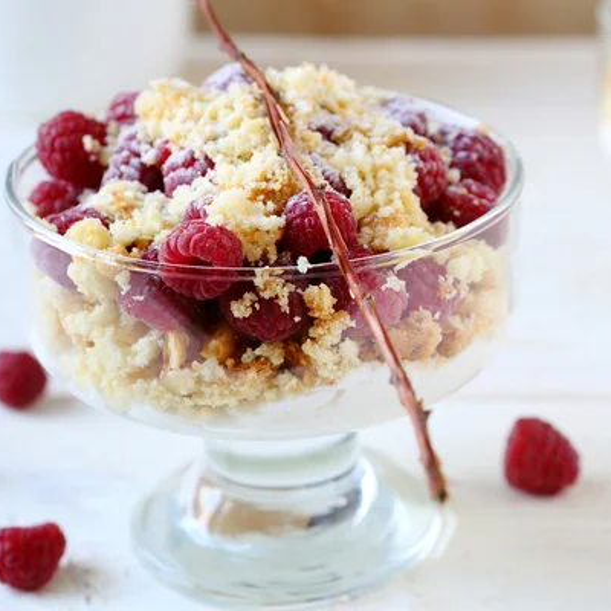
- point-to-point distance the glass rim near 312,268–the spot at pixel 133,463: 12.8 centimeters
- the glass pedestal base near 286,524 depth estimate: 48.9 centimeters
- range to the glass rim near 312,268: 42.3 centimeters
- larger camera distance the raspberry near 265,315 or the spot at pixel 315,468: the spot at pixel 315,468
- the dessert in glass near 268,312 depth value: 42.2 centimeters
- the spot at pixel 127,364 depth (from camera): 43.5 centimeters
